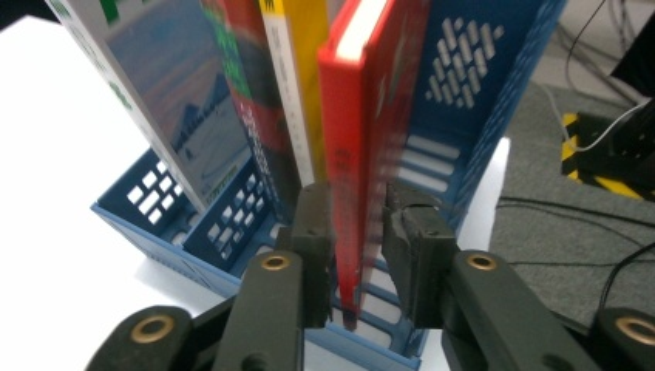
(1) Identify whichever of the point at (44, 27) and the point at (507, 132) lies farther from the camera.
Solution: The point at (507, 132).
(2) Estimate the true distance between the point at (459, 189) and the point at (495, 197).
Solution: 0.038 m.
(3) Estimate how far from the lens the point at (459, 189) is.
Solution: 0.339 m.
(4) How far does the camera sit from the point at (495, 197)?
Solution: 0.341 m.
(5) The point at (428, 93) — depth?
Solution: 0.344 m.
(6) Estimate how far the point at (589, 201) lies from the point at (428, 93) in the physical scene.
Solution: 1.053 m.
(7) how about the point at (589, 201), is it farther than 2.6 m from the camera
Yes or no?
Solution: No.
